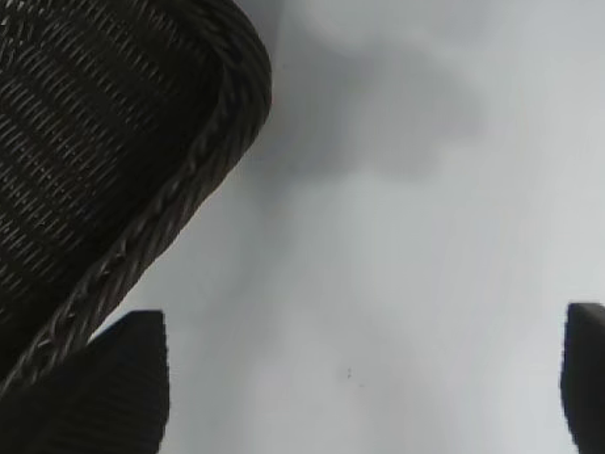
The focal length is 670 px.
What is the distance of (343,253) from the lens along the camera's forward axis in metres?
0.332

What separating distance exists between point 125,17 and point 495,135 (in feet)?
0.637

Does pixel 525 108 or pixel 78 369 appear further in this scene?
pixel 525 108

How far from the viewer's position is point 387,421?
325 millimetres

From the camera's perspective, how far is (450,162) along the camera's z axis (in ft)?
1.042

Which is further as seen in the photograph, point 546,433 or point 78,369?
point 546,433

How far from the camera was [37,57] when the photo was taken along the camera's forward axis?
0.359 m

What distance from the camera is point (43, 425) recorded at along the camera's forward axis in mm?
83

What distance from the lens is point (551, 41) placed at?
30.6 cm

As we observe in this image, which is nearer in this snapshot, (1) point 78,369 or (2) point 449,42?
(1) point 78,369

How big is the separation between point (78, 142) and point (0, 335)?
0.105 metres

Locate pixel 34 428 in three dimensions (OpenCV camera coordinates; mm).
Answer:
(-31, 23, 83)

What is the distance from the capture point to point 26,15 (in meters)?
0.356

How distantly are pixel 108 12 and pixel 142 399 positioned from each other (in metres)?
0.282

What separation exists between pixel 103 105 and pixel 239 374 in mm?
152

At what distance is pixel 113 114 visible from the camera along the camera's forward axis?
347 mm

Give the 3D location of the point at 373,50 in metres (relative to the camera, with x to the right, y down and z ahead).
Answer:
(0.035, -0.088, 0.329)

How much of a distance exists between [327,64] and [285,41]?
26mm

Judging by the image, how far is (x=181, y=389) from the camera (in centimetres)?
35.4

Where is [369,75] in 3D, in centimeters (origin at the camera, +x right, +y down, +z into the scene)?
(3.3, -7.5, 32.9)

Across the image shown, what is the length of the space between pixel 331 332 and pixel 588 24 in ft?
0.626
